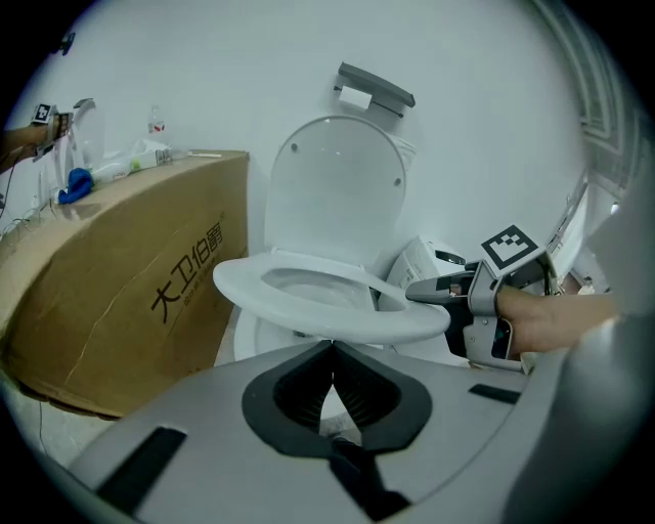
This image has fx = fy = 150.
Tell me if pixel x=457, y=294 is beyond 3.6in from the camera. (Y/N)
Y.
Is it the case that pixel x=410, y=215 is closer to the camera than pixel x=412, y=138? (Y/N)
N.
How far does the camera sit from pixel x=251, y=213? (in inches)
27.2in.
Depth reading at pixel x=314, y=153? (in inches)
12.6in.
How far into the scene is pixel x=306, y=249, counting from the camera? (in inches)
18.2in.
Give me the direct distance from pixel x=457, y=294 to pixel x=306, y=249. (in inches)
15.3in.
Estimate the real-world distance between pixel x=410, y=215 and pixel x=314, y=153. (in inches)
24.8in.
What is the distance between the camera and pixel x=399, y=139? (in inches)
12.8in.
